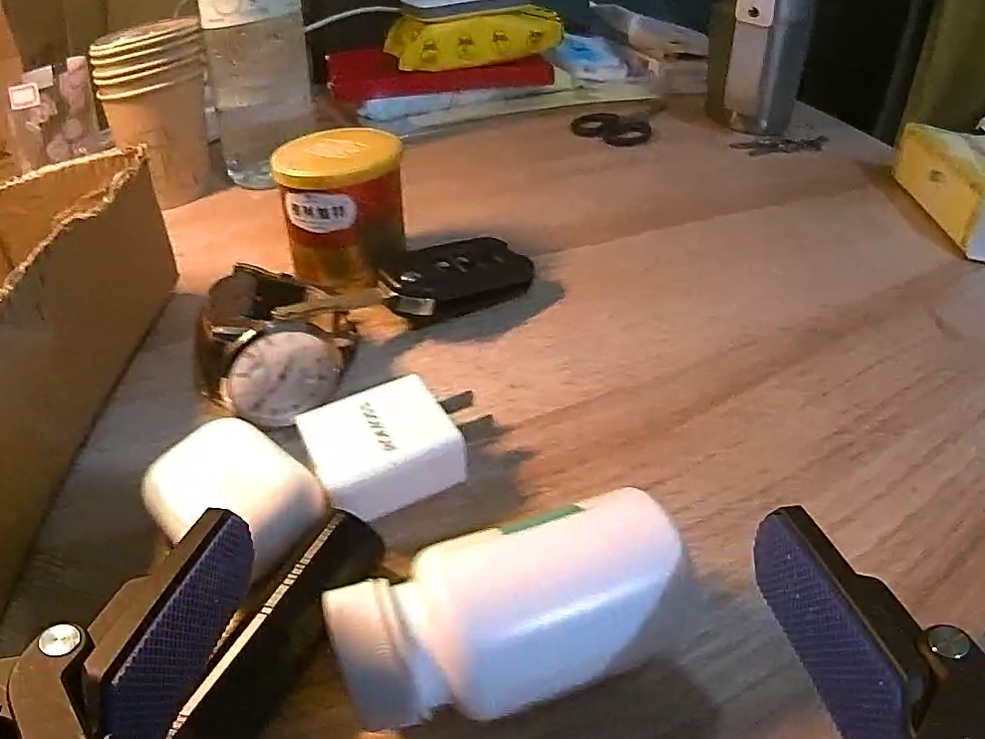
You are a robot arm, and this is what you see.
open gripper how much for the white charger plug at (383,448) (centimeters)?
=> 4.2
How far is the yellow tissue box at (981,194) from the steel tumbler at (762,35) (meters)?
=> 0.195
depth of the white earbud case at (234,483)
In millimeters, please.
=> 155
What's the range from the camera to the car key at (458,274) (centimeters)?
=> 24.5
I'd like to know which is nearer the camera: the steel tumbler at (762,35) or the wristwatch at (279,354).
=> wristwatch
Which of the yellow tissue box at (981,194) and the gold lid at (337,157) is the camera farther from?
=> yellow tissue box
